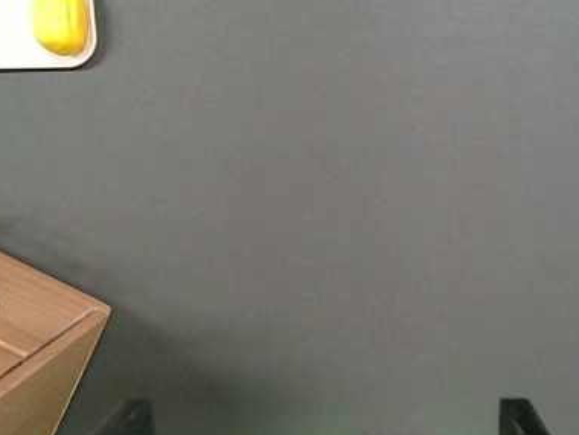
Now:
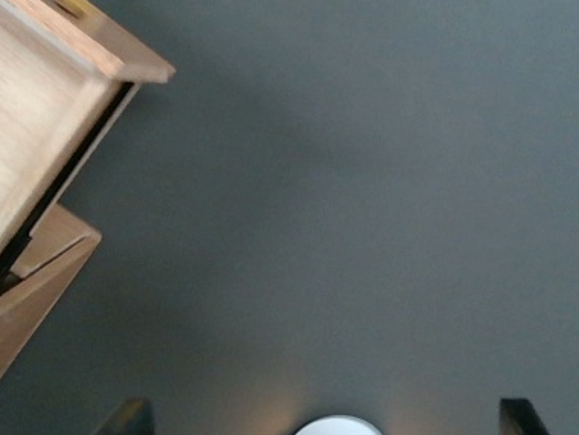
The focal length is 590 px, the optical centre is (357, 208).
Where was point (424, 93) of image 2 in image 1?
[405, 102]
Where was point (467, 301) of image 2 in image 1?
[498, 312]
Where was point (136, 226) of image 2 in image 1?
[142, 292]
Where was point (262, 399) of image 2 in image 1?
out of view
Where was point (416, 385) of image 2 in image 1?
[463, 411]
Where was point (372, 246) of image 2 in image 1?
[384, 271]
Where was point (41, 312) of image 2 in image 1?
[62, 395]
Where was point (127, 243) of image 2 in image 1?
[137, 311]
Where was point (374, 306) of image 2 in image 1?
[399, 333]
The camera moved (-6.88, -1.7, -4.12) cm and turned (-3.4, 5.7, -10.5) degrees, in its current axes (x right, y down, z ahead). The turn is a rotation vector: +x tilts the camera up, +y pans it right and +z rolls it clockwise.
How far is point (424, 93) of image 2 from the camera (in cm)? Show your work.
Same point in image 1: (405, 102)
Lens distortion: small
With the camera's turn undone = (405, 102) rotated by (3.4, -5.7, 10.5) degrees = (369, 71)
Shift in x = 369 − 424 = -55 px
Pixels from centre = 369 − 357 = 12 px
Depth = (focal length × move right − pixels from centre × move ahead) / shift = (590 × (-6.88) − 12 × (-4.12)) / (-55) = (-4059.2 − (-49.44)) / (-55) = -4009.76 / (-55) = 72.9 cm
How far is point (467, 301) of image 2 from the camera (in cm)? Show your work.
Same point in image 1: (498, 312)
Lens distortion: small
With the camera's turn undone = (498, 312) rotated by (3.4, -5.7, 10.5) degrees = (419, 293)
Shift in x = 419 − 467 = -48 px
Pixels from centre = 419 − 357 = 62 px
Depth = (focal length × move right − pixels from centre × move ahead) / shift = (590 × (-6.88) − 62 × (-4.12)) / (-48) = (-4059.2 − (-255.44)) / (-48) = -3803.76 / (-48) = 79.2 cm
